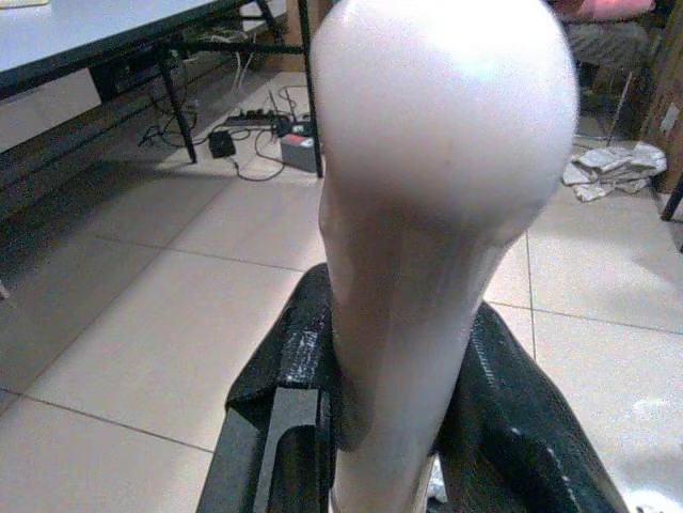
[request] What is the distance between the camera and the point at (x=332, y=460)? Report lengths in millimetres.
[reply] 65
[request] Depth estimate for the point at (x=45, y=392), please. Report lengths in millimetres.
[reply] 911
[request] Determine whether the point at (x=343, y=359) or the point at (x=14, y=86) is closer to the camera.
[reply] point at (x=343, y=359)
[request] How far from the camera would you say the point at (x=348, y=478) is? Report lengths in millimetres.
[reply] 79
[request] Guess how far the point at (x=382, y=446) is from the lens. Report lengths in millimetres.
[reply] 70
[request] If I'm looking through this camera, how far away is the point at (x=413, y=460)? Report lengths in millimetres.
[reply] 75
